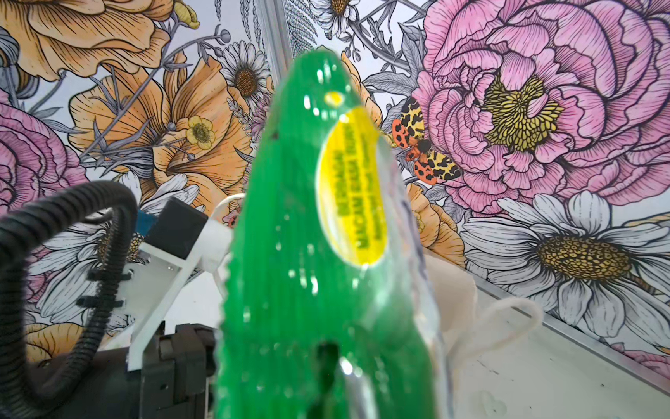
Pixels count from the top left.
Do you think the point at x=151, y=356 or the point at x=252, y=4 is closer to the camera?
point at x=151, y=356
